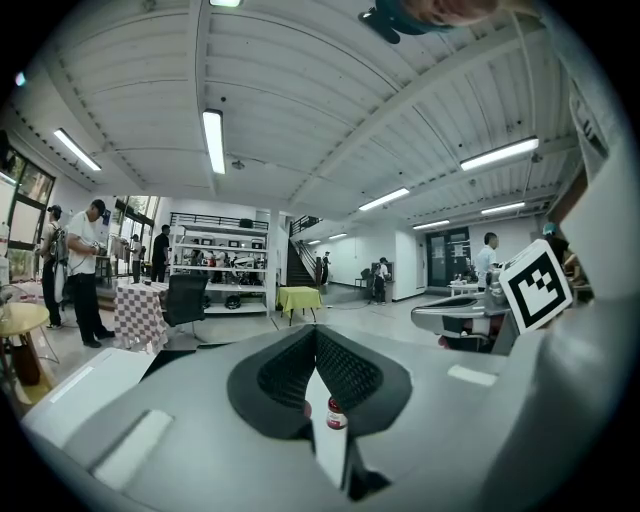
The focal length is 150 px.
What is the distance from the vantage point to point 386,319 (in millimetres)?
3070

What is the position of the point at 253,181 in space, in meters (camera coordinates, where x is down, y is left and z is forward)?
(-1.561, 1.347, 2.976)

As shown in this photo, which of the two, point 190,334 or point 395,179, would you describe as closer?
point 190,334

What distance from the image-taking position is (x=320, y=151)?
2144mm

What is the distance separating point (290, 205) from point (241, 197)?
128.4 cm

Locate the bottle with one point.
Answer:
(337, 414)

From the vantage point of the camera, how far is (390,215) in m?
4.79

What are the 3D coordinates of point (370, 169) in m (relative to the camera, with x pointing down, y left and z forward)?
(-1.569, -1.027, 2.527)

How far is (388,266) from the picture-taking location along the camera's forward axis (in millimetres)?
4809

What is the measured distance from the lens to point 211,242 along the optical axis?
2844mm

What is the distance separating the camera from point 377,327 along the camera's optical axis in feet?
8.65

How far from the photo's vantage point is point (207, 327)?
214.0 cm

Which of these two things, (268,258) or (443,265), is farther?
(443,265)

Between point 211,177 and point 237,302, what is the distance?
2595 millimetres

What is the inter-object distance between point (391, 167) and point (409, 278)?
413.4 cm

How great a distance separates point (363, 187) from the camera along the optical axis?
3183 mm

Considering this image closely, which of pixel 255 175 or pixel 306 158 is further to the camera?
pixel 255 175

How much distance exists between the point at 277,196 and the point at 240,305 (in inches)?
111.93
